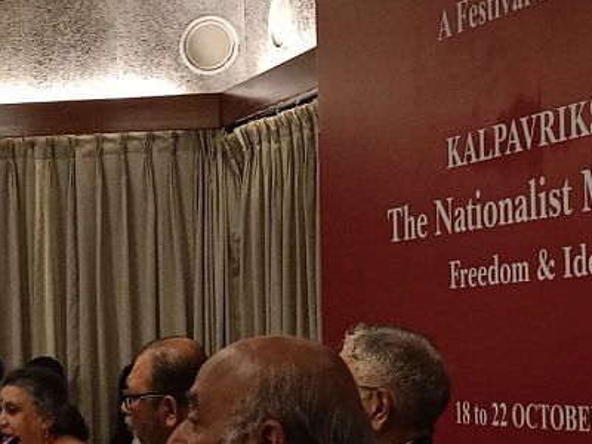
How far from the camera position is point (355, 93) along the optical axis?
492cm

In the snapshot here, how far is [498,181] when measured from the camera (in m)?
4.11

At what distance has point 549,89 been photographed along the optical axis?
3902 mm

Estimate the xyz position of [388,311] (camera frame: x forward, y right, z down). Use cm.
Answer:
(469, 28, 27)

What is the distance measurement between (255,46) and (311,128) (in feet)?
3.19

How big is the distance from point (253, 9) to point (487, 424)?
3.33m

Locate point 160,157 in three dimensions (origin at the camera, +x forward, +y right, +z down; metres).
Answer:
(7.38, -0.65, -0.31)

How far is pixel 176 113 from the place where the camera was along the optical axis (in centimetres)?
723

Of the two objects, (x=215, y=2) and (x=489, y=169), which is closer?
(x=489, y=169)

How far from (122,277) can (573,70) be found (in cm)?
396

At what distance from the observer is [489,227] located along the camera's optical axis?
4147 mm

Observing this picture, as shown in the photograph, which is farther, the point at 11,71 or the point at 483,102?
the point at 11,71

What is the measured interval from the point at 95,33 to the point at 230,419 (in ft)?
17.6

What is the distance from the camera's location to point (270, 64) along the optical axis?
6877mm

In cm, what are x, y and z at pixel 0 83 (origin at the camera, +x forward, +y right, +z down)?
(768, -147, -69)

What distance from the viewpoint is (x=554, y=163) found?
3.86 m

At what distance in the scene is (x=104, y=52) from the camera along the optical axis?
751 centimetres

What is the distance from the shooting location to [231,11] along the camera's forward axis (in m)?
7.21

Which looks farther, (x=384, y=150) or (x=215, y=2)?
(x=215, y=2)

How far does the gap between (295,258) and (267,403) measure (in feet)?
13.1

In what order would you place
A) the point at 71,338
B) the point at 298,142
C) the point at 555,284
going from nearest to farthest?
1. the point at 555,284
2. the point at 298,142
3. the point at 71,338

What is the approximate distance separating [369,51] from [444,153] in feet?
1.95

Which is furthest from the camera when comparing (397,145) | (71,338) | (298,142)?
(71,338)
